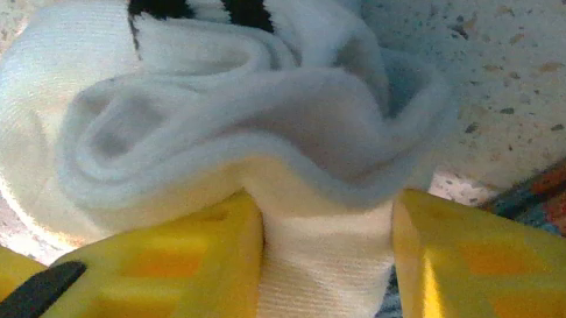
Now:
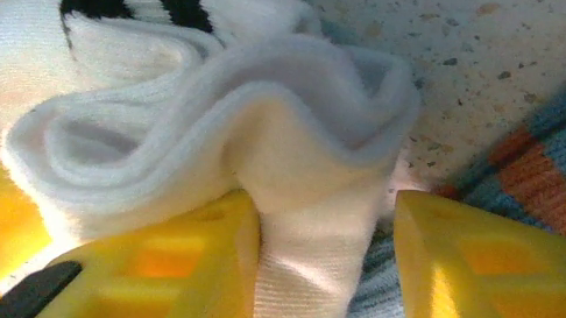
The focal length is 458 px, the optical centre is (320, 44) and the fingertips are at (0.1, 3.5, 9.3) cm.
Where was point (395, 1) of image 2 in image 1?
[460, 50]
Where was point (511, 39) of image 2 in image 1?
out of view
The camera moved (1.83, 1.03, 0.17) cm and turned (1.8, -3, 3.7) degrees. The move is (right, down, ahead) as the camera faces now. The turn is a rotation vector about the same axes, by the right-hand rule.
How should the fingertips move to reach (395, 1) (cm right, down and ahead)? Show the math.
Match in image 1: (460, 50)
Lens distortion: small
Corrected for the turn = (460, 50) rotated by (-1.8, 3, -3.7) degrees = (487, 55)
Parallax in x = 487 - 395 = 92 px
Pixels from centre = 487 - 320 = 167 px
Depth = (focal length * move right - pixels from centre * move ahead) / parallax = (458 * 1.83 - 167 * 0.17) / 92 = (838.14 - 28.39) / 92 = 809.75 / 92 = 8.8 cm
Right of the camera = (x - centre x) * depth / focal length = (395 - 320) * 8.8 / 458 = 1.4 cm
Down from the camera = (y - centre y) * depth / focal length = (1 - 44) * 8.8 / 458 = -0.8 cm
Offset = (right, down, depth) - fingertips = (1.4, -0.8, 8.8) - (0.1, 3.5, 9.3) = (1.3, -4.3, -0.5) cm
Between the fingers? no
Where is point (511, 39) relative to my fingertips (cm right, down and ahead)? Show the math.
Match in image 1: out of view, so can't triangulate
Estimated depth ~ 8.2 cm
Right of the camera = (x - centre x) * depth / focal length = (511 - 320) * 8.2 / 458 = 3.4 cm
Down from the camera = (y - centre y) * depth / focal length = (39 - 44) * 8.2 / 458 = -0.1 cm
Offset = (right, down, depth) - fingertips = (3.4, -0.1, 8.2) - (0.1, 3.5, 9.3) = (3.3, -3.6, -1.1) cm
Between the fingers? no
